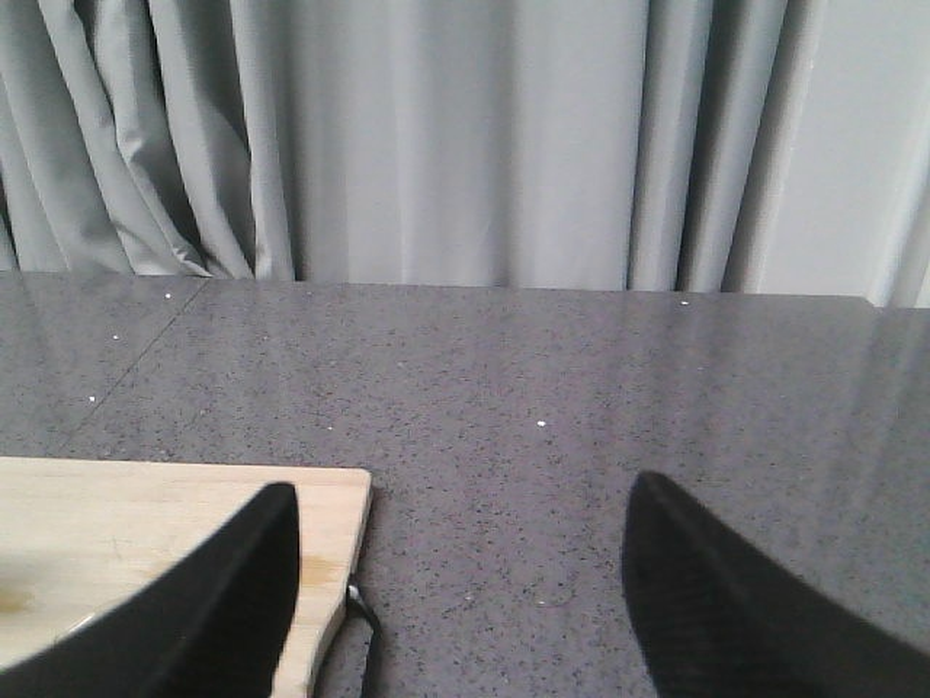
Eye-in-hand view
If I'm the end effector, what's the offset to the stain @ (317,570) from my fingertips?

8 centimetres to the left, 18 centimetres down, 21 centimetres forward.

